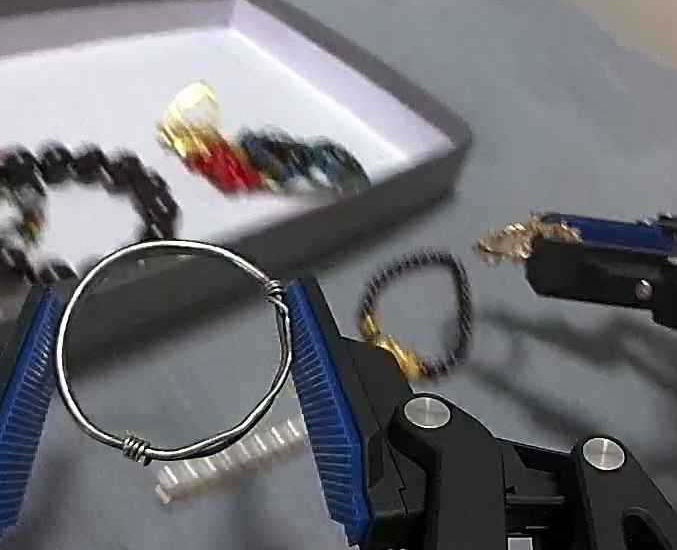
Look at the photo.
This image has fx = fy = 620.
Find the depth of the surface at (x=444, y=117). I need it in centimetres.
30.4 centimetres
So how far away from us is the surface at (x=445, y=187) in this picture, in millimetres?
300 millimetres
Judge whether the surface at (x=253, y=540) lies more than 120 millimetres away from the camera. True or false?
true
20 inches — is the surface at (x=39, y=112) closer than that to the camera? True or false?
true
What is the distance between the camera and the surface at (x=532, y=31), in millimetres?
610 millimetres
